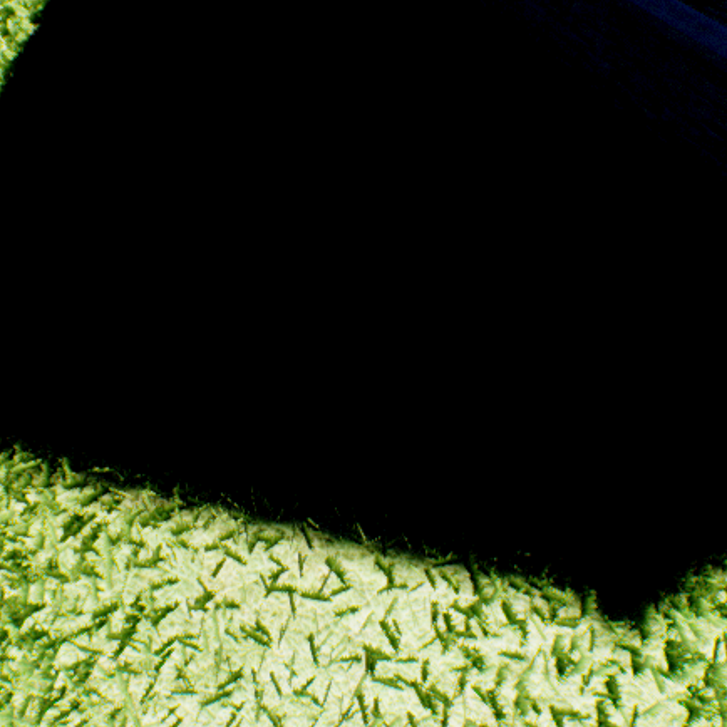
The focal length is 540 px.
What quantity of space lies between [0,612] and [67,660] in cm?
32

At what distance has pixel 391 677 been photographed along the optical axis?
2146 millimetres

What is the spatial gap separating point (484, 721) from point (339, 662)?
556 mm

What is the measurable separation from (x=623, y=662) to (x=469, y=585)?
24.5 inches

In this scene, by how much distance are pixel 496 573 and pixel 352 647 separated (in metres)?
0.68

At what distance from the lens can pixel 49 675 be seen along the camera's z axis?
1.95m

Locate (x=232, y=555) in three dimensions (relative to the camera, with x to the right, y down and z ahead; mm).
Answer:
(-564, 770, 2289)

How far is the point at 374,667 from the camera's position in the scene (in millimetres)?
2160

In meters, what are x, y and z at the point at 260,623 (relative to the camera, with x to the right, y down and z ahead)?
(-0.42, 0.97, 2.17)

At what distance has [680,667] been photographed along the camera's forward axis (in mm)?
2394

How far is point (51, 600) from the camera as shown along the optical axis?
2059 mm

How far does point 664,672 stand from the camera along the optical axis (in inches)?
92.8

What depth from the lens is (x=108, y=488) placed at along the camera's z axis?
2331 millimetres

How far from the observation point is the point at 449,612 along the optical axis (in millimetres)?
2353

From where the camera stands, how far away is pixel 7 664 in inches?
77.9

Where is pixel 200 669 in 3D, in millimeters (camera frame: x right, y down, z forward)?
(-626, 1111, 2100)

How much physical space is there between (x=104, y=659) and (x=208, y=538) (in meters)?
0.54

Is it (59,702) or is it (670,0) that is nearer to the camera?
(59,702)

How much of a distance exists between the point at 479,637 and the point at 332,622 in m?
0.58

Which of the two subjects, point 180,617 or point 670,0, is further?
point 670,0

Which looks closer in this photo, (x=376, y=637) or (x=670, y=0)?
(x=376, y=637)
